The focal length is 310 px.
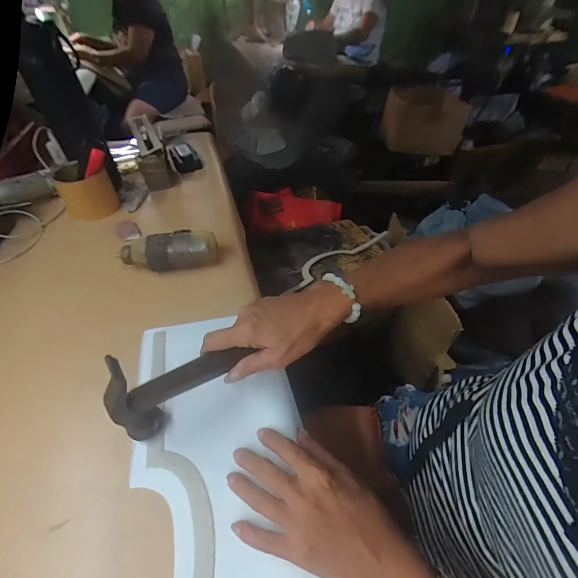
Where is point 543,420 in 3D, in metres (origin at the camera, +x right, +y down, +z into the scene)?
(0.151, 0.078, 0.185)

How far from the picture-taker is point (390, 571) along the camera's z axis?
0.21 meters

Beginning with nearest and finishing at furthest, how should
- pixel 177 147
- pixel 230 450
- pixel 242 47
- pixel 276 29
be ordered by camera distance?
1. pixel 230 450
2. pixel 177 147
3. pixel 242 47
4. pixel 276 29

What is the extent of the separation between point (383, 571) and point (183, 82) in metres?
1.76

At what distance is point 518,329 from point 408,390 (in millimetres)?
394

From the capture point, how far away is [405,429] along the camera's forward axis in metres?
0.41

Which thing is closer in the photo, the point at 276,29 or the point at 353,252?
the point at 353,252

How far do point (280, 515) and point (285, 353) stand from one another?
0.12 meters

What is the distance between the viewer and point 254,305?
293mm

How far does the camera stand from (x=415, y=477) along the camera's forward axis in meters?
0.36

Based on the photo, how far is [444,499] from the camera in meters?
0.33

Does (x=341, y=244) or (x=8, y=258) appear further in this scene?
(x=341, y=244)

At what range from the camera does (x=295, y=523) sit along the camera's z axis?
9.10 inches

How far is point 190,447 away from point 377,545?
0.17 m

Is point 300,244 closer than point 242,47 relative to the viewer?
Yes

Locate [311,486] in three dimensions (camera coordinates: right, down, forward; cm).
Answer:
(1.7, 15.2, 23.9)

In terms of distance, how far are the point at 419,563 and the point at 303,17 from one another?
5.293 ft

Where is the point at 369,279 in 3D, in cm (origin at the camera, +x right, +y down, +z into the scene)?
(7.9, -0.9, 30.6)

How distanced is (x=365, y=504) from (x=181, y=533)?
0.499ft

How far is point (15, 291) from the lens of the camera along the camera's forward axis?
0.48 meters

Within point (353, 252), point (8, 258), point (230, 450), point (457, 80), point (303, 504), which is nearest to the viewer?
point (303, 504)

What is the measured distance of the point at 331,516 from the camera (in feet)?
0.75

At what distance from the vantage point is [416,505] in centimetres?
35.6
